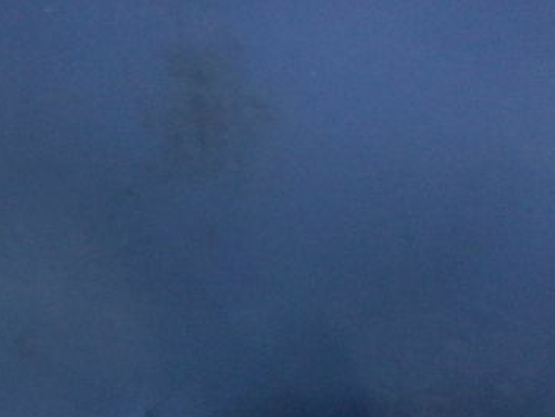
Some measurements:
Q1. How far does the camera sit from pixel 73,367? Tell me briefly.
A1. The z-distance from the camera to pixel 73,367 is 15.0cm.

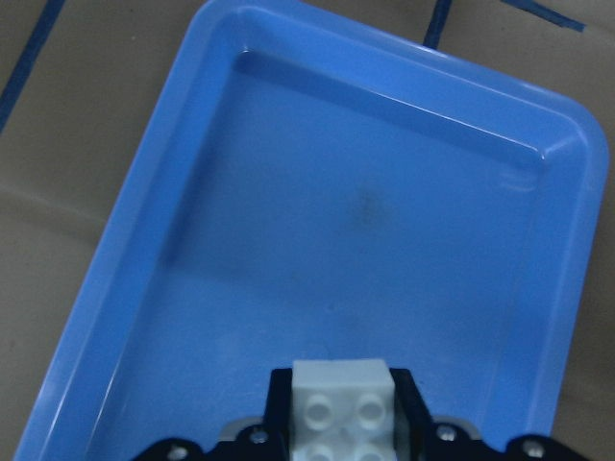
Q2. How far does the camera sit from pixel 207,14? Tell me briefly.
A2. The z-distance from the camera to pixel 207,14 is 24.8cm.

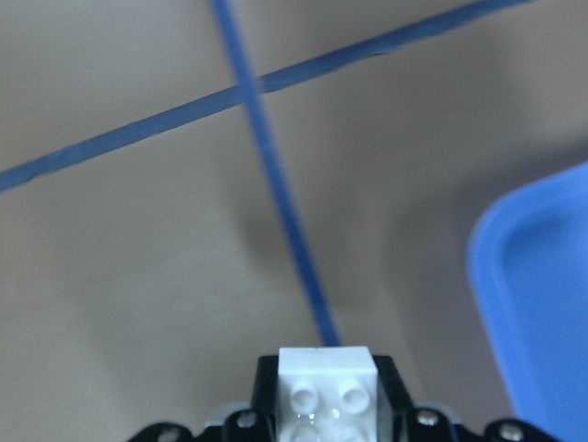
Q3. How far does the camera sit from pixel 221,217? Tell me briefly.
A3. The z-distance from the camera to pixel 221,217 is 24.6cm.

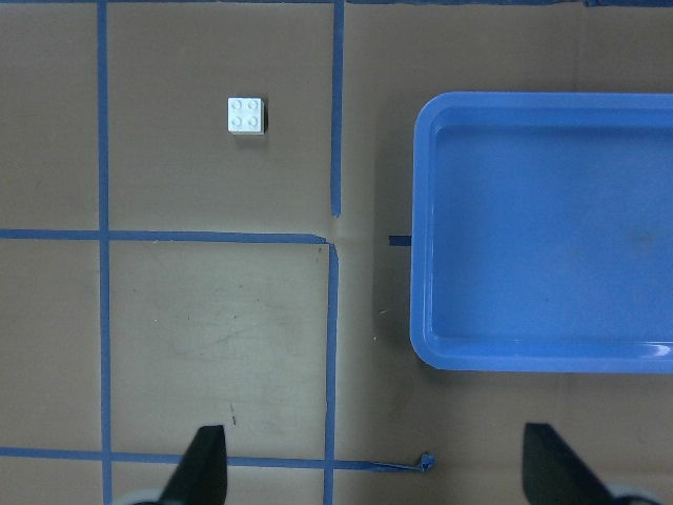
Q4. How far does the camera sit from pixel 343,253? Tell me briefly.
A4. The z-distance from the camera to pixel 343,253 is 50.4cm.

